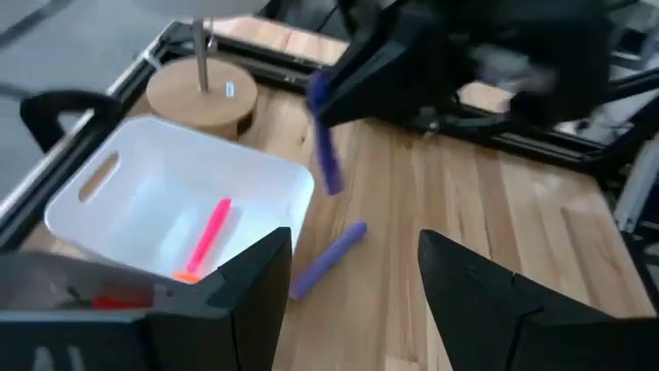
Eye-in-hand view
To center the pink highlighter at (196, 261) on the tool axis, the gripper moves 15cm left and 12cm down.
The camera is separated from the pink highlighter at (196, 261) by 33cm.
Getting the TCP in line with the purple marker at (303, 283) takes 4cm left and 15cm down.
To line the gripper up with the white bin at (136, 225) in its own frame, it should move 21cm left and 10cm down.
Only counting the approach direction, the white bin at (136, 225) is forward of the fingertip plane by 21cm.
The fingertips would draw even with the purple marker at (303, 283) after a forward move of 19cm.
